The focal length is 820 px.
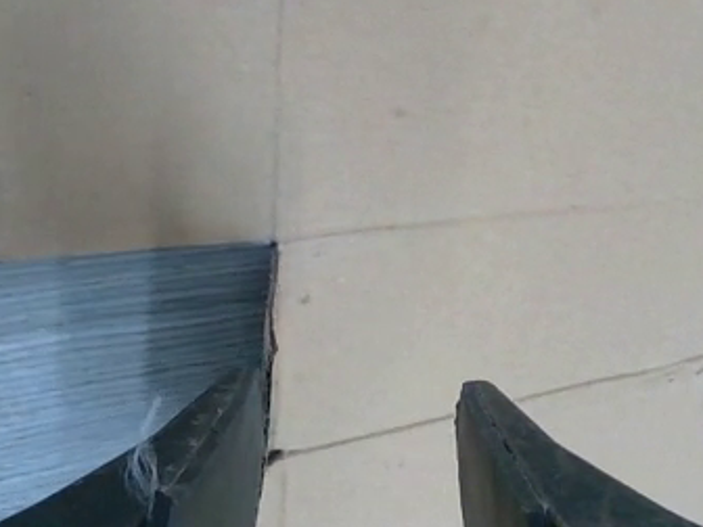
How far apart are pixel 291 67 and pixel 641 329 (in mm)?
160

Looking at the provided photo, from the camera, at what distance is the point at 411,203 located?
21.7cm

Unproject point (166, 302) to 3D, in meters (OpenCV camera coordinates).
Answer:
(-0.043, 0.009, 0.191)

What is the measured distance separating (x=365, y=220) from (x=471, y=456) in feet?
0.322

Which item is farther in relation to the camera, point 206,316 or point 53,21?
point 206,316

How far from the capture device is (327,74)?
194 mm

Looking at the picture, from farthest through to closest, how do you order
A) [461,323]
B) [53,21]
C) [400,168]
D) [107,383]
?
[461,323] > [400,168] > [107,383] > [53,21]

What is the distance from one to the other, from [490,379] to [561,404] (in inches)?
1.37

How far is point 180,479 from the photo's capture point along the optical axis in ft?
0.305

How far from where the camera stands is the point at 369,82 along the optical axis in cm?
20.0

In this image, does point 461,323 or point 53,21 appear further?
point 461,323

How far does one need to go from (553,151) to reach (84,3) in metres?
0.134

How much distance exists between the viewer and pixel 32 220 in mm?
171

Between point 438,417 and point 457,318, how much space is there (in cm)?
3.2

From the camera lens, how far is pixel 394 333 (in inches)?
8.96

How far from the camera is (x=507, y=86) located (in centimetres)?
22.1

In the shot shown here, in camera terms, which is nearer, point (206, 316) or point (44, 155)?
point (44, 155)

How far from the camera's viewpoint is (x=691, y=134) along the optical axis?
26.3 cm

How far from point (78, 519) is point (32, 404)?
0.366 ft

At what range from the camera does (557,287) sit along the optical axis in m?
0.254

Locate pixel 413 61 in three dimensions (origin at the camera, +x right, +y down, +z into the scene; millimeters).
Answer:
(15, -50, 205)

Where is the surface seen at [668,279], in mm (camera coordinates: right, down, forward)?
(109, 5, 280)

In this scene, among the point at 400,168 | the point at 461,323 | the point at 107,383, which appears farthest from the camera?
the point at 461,323
